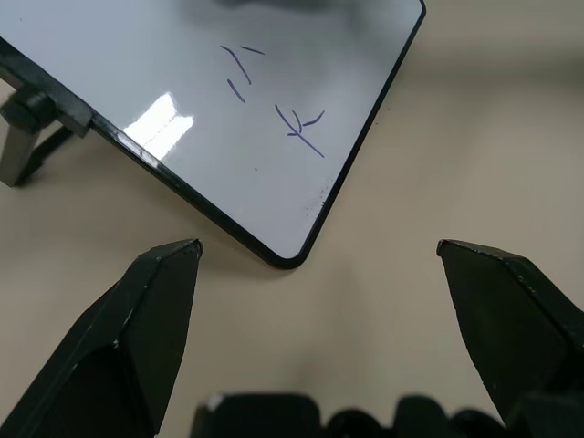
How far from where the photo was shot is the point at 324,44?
20.4 centimetres

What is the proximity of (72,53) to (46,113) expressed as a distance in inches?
1.04

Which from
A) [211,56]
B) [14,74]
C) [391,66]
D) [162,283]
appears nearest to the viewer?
[162,283]

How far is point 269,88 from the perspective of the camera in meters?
0.17

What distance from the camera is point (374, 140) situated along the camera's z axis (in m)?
0.21

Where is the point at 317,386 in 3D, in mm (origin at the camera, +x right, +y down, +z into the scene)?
(9, 60, 130)

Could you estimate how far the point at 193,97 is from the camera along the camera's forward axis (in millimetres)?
151

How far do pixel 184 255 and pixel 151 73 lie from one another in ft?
0.30

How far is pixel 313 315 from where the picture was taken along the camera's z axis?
149mm

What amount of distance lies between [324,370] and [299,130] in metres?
0.11

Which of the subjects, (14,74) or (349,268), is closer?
(14,74)

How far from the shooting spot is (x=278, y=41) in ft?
0.61

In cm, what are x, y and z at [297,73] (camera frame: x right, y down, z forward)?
(0.3, -7.7, 18.7)

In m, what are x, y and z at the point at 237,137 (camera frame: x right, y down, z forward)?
(-0.024, -0.037, 0.158)

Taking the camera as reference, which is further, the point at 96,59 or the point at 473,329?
the point at 96,59

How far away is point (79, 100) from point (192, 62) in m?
0.05

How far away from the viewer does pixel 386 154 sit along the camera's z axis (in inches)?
7.95

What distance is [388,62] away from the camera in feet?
0.76

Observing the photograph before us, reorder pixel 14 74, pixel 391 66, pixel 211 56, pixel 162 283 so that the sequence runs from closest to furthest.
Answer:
pixel 162 283
pixel 14 74
pixel 211 56
pixel 391 66

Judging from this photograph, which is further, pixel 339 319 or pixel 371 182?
pixel 371 182

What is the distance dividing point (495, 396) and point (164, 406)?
0.07 metres

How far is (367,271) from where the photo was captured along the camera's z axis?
0.16 meters

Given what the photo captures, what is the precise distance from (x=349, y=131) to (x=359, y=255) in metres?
0.07
